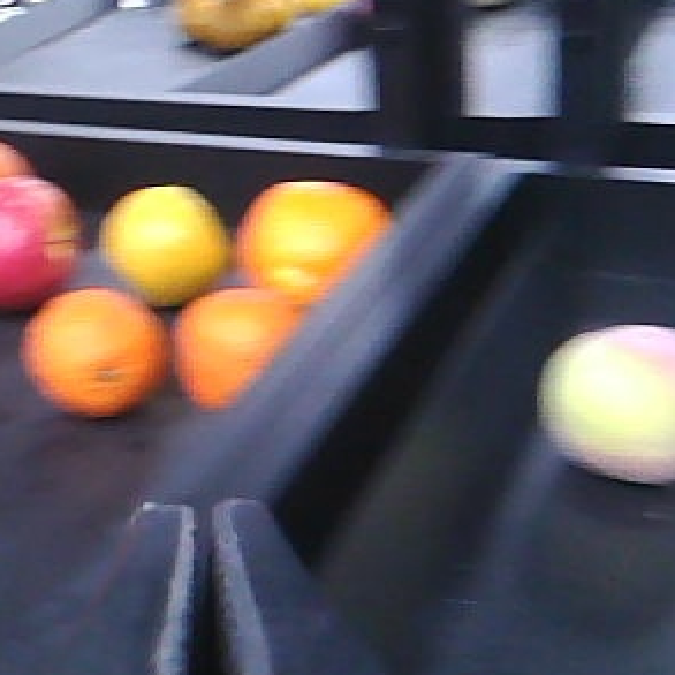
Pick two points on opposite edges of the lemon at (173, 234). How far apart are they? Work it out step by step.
Actual size ~ 8.0 cm
Edge pixels: (126, 282), (207, 201)
Apparent size = sqrt((207 - 126)**2 + (282 - 201)**2) = 115 px
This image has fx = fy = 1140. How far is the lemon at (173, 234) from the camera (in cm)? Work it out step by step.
Depth = focal length * actual size / apparent size = 1140 * 8.0 / 115 = 79.3 cm
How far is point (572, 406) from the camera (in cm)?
57.4
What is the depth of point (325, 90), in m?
1.274
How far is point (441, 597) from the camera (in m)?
0.514
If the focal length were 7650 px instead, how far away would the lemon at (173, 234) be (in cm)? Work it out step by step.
Depth = focal length * actual size / apparent size = 7650 * 8.0 / 115 = 532.2 cm
